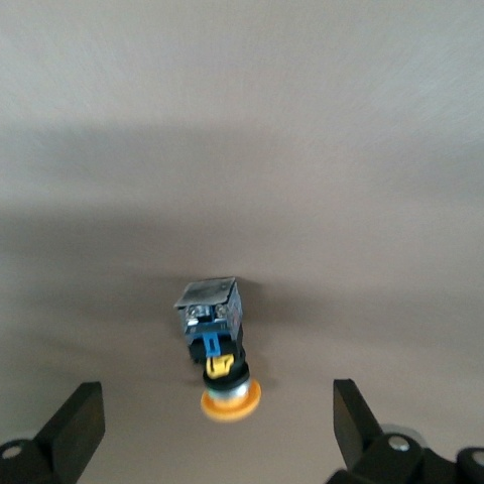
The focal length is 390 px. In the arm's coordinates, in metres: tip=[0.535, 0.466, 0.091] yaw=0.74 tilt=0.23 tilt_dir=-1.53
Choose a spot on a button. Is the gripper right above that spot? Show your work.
Button: pixel (218, 348)
Spot straight below the gripper: (248, 294)
Error right in the image ≈ -0.011 m
Error up in the image ≈ -0.013 m
Image right, in the arm's axes = (cos(yaw), sin(yaw)) = (cos(0.74), sin(0.74)) = (0.738, 0.674)
Image up, in the arm's axes = (-sin(yaw), cos(yaw)) = (-0.674, 0.738)
Move = error right × image right + error up × image up = -0.011 × (0.738, 0.674) + (-0.013) × (-0.674, 0.738) = (0.001, -0.017) m
Goal = tip + move = (0.535, 0.466) + (0.001, -0.017) = (0.536, 0.449) m
Distance to move = √(0.001² + (-0.017)²) = 0.017 m
Lined up (within 0.02 m)? 0.017 < 0.02, so yes
